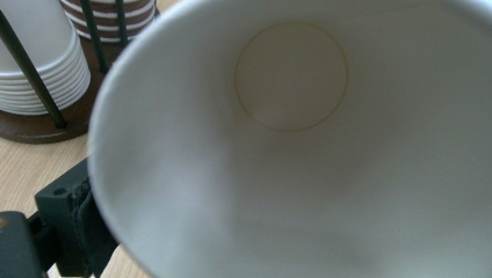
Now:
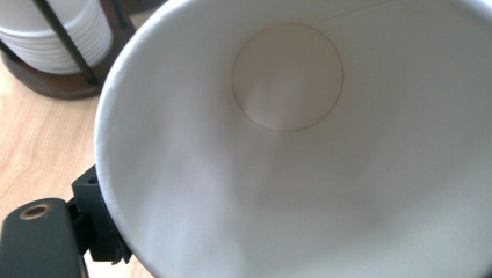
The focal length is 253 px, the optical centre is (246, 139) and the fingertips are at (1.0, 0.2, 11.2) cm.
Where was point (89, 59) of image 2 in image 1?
[61, 103]
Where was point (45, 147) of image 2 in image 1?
out of view
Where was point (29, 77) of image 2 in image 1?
out of view
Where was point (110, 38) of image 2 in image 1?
[89, 83]
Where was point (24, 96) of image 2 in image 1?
out of view
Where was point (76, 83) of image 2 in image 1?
[41, 127]
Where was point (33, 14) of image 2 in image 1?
[3, 55]
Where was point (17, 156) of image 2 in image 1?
out of view
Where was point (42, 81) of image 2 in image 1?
[3, 122]
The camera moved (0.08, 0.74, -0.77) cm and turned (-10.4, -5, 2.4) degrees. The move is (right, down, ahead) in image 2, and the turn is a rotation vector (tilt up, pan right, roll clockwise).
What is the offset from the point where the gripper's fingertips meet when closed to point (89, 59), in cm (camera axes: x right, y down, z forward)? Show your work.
Match in image 1: (61, 103)
Lens distortion: small
Corrected for the turn = (61, 103) rotated by (10.4, 5, -2.4) degrees = (84, 65)
Parallax in y = 65 - 59 = 6 px, too small to triangulate
Estimated depth ~ 20.8 cm
Right of the camera = (x - centre x) * depth / focal length = (89 - 246) * 20.8 / 253 = -12.9 cm
Down from the camera = (y - centre y) * depth / focal length = (59 - 139) * 20.8 / 253 = -6.6 cm
Offset = (right, down, depth) - fingertips = (-12.9, -6.6, 20.8) - (1.0, 0.2, 11.2) = (-13.9, -6.8, 9.6) cm
Would the fingertips close on that exact spot? no
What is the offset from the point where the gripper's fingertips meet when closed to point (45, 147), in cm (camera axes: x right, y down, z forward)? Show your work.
Match in image 1: out of view, so can't triangulate
Estimated depth ~ 19.9 cm
Right of the camera ~ -16.0 cm
Down from the camera ~ 0.7 cm
Offset = (right, down, depth) - fingertips = (-16.0, 0.7, 19.9) - (1.0, 0.2, 11.2) = (-17.0, 0.5, 8.7) cm
Would the fingertips close on that exact spot? no
